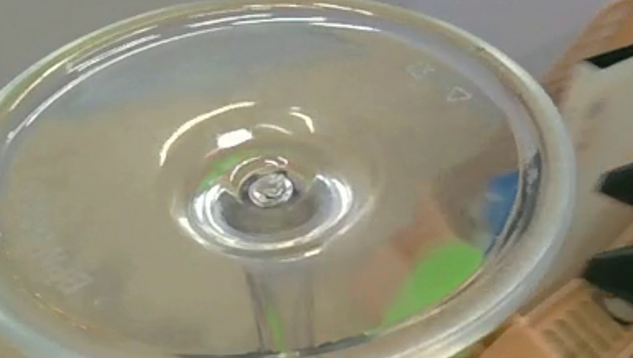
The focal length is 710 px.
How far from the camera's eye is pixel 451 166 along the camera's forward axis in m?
0.134

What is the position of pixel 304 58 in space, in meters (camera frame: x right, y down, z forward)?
(-0.002, -0.025, 0.153)

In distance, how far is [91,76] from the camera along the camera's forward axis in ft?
0.479

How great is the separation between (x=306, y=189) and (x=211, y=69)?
3.5 centimetres

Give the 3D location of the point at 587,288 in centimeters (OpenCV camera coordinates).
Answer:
(31.1, 12.5, 78.3)

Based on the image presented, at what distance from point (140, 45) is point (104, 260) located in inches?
2.11

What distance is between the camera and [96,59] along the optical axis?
0.488 feet

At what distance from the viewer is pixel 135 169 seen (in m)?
0.135

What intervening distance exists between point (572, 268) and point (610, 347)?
115 mm

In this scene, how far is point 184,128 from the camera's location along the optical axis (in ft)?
0.467

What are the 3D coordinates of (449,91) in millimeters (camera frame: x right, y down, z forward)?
(27, -17, 143)

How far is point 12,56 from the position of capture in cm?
69.3

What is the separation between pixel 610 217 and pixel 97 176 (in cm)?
64.7

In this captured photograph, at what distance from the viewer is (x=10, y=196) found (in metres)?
0.123

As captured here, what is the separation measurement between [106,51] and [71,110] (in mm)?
17

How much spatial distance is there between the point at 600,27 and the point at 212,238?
64.9 centimetres

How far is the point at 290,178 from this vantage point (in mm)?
136

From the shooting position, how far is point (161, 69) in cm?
15.0
